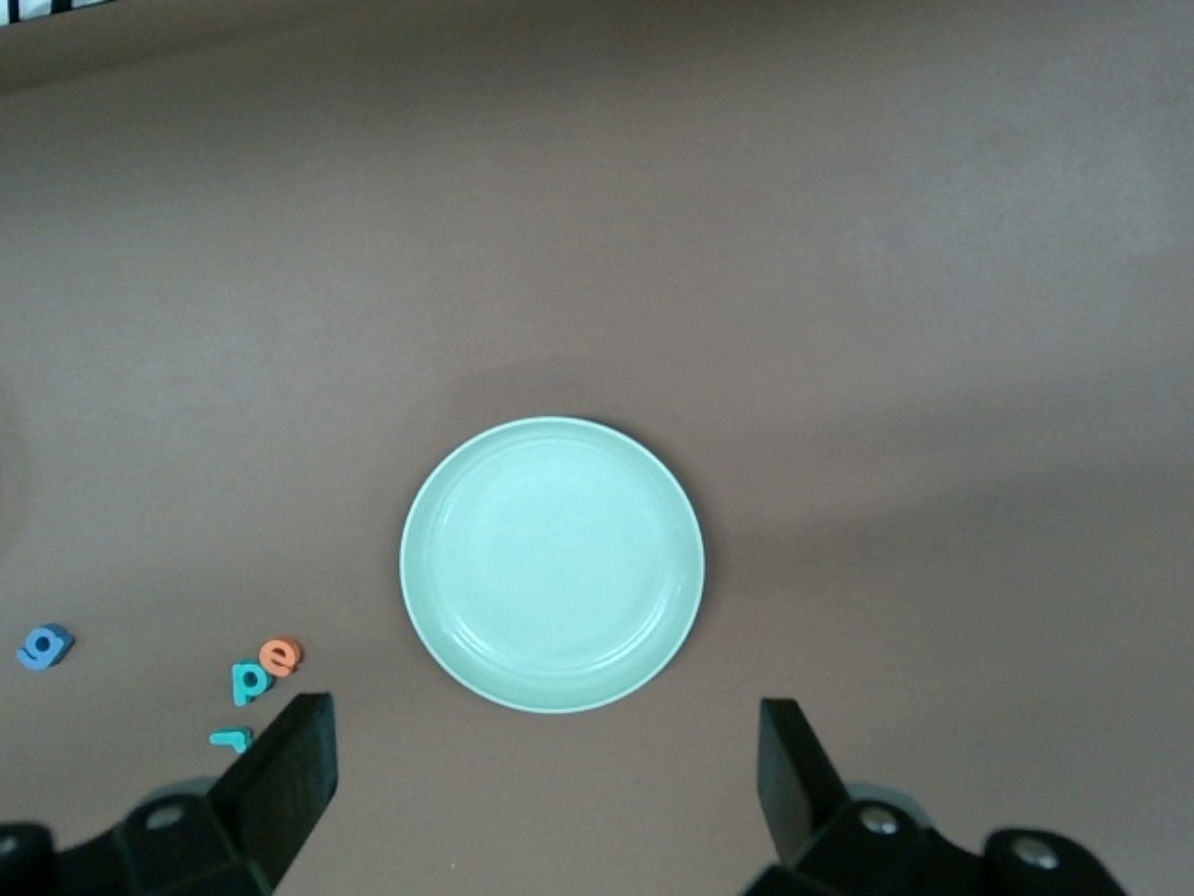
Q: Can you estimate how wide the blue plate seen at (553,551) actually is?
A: Something like 19.9 centimetres.
